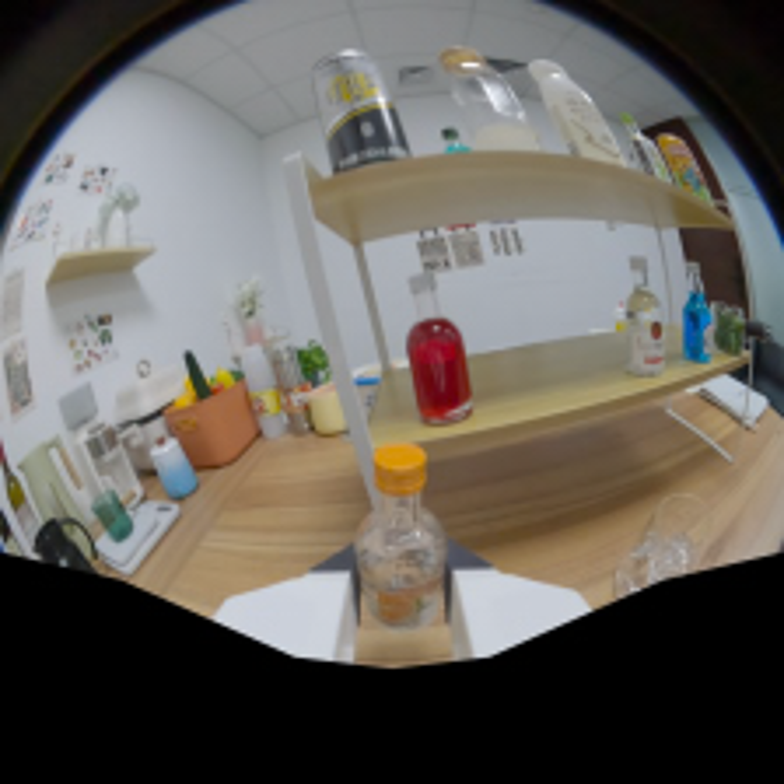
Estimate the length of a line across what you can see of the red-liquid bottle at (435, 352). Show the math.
Physical span ≈ 9.5 cm
Edges: (423, 275), (447, 420)
Apparent span = √((447 − 423)² + (420 − 275)²) = 147 px
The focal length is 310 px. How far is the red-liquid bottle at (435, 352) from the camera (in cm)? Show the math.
Depth = focal length × physical span / apparent span = 310 × 9.5 / 147 = 20.0 cm
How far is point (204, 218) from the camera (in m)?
1.02
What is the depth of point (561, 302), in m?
1.87
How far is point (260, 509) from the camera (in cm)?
41.5
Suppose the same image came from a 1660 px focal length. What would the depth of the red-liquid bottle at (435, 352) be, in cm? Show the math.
Depth = focal length × physical span / apparent span = 1660 × 9.5 / 147 = 107.3 cm
